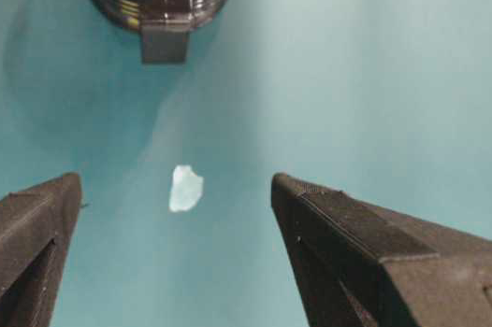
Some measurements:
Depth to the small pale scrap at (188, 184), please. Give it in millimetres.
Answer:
~230 mm
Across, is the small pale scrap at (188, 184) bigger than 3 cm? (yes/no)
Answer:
no
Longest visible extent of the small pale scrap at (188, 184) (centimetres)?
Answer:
~1.8 cm
